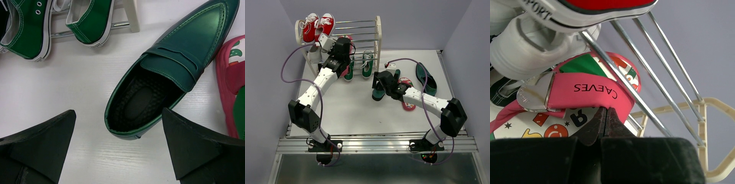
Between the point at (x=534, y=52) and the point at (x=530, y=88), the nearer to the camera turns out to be the point at (x=530, y=88).
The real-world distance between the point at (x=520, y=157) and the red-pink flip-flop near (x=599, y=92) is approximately 11.4 centimetres.
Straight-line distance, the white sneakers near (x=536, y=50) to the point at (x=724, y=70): 44.3 centimetres.
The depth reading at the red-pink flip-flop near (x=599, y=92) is 14.4 centimetres.
